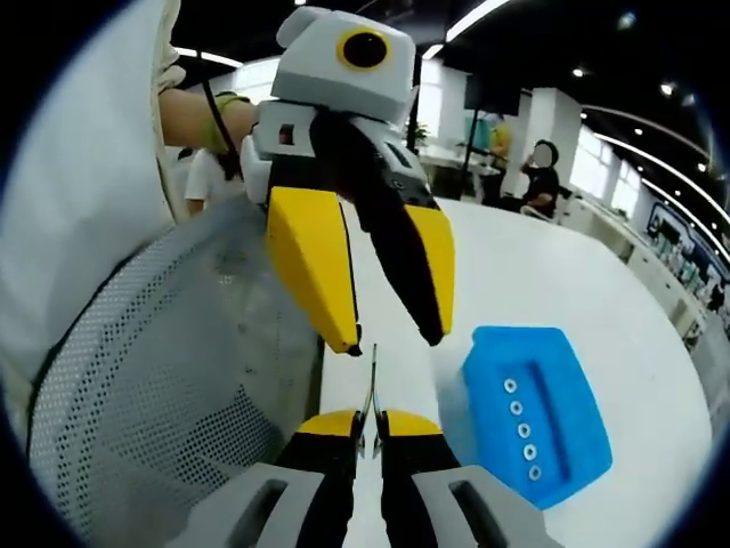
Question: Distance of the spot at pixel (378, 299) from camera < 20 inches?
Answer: Yes.

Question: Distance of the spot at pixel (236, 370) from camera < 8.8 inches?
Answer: Yes.

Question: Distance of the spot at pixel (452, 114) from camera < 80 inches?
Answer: No.

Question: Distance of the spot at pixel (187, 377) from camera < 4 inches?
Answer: No.

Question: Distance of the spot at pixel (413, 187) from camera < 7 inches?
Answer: Yes.

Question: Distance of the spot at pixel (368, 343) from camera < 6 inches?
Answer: No.

